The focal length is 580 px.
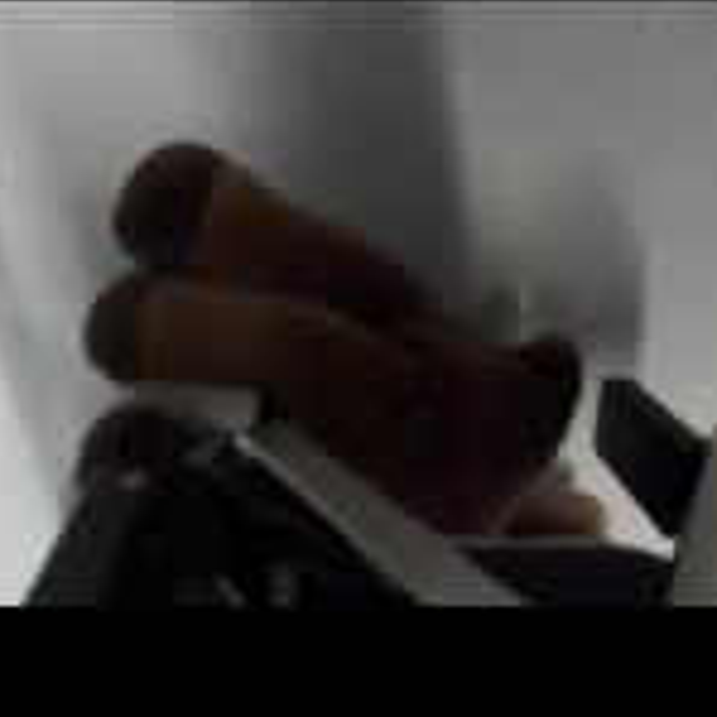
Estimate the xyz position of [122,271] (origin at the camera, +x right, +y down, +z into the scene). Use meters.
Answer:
(-0.065, -0.024, 0.157)

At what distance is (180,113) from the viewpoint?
14.2cm

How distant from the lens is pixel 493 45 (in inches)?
5.62

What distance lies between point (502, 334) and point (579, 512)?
0.053 m

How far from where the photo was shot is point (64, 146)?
143mm

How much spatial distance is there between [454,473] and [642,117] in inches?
4.21

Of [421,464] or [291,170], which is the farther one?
[291,170]

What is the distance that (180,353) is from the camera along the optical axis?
0.126 metres

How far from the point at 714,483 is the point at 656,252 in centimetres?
8.9

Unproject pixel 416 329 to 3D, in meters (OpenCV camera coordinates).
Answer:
(0.012, -0.006, 0.127)

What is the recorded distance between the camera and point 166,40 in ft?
0.445

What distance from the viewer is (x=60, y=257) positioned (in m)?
0.154

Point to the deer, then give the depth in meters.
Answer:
(329, 344), 0.120 meters

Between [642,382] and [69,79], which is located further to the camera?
[642,382]

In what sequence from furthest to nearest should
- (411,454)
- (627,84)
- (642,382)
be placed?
(642,382)
(627,84)
(411,454)

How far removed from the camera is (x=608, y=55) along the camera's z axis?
0.146 metres

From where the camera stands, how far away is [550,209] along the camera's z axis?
0.526 feet

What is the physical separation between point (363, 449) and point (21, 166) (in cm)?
11.4
